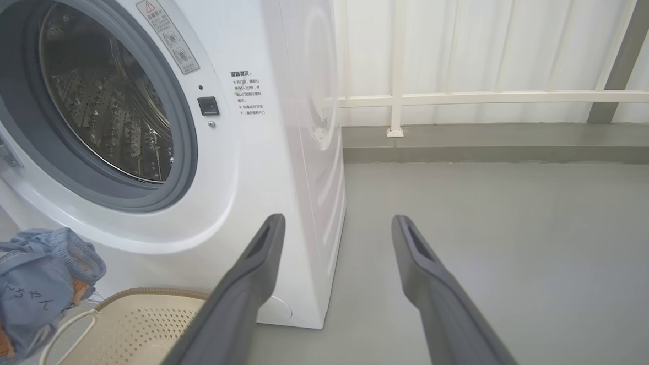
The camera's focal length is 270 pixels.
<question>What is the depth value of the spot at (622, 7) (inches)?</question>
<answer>Roughly 31.5 in.</answer>
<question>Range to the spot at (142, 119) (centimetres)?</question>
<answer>About 53.6 cm from the camera.</answer>
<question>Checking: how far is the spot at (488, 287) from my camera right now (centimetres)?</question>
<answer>Its depth is about 57.9 cm.</answer>
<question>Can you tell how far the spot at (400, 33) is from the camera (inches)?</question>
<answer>Looks like 37.3 in.</answer>
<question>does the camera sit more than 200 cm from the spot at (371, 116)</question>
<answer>no</answer>
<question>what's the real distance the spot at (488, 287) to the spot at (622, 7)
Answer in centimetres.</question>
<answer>It's about 104.5 cm.</answer>
